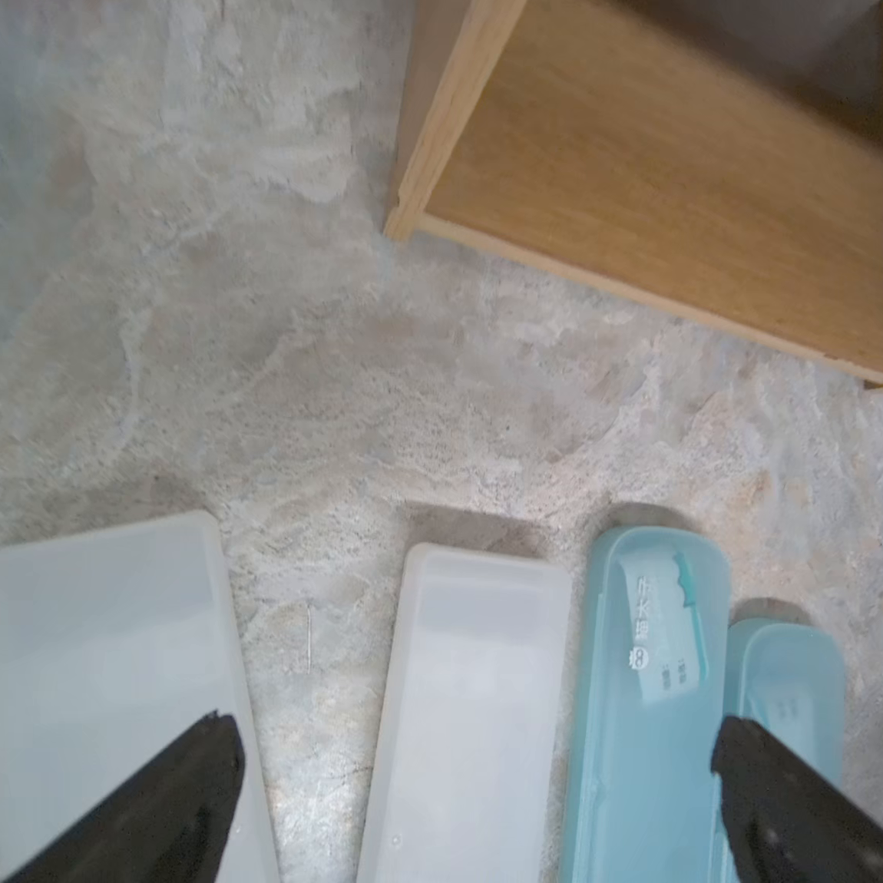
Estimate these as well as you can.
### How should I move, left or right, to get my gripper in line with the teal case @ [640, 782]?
Right.

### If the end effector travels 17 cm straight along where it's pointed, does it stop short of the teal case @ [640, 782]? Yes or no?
No.

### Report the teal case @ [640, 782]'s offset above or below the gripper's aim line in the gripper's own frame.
Down 14.3 cm.

